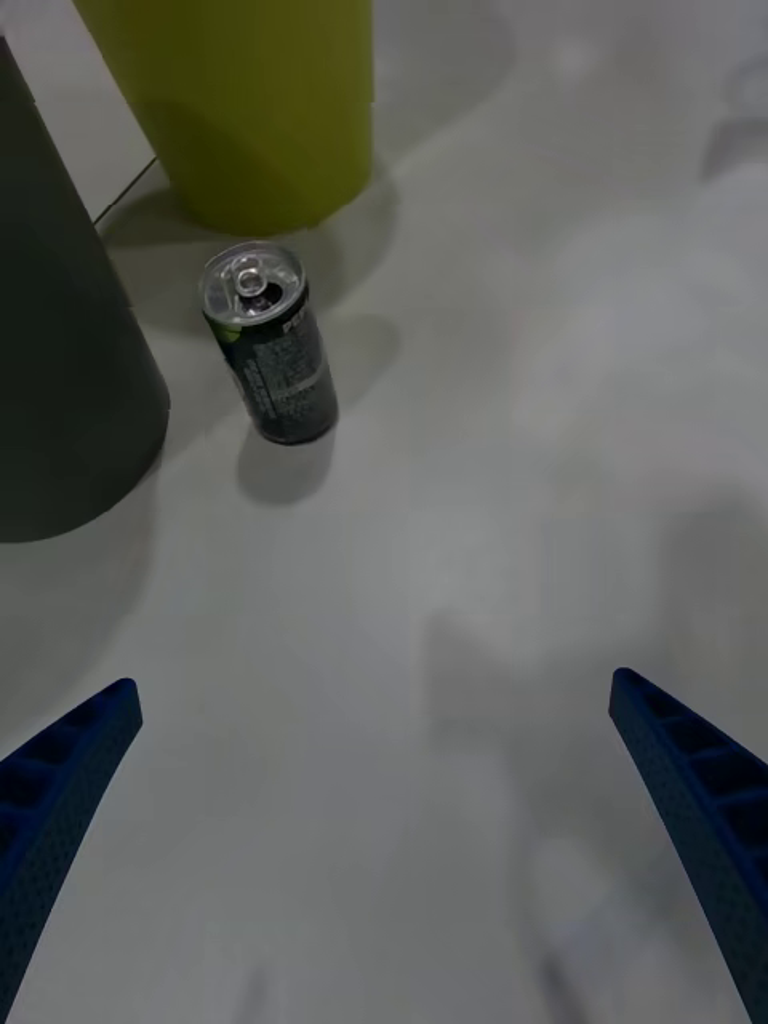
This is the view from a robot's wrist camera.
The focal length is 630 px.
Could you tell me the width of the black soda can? 1.9in
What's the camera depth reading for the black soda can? 11.4in
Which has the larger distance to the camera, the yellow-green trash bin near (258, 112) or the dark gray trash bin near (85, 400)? the yellow-green trash bin
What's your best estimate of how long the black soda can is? 4.3in
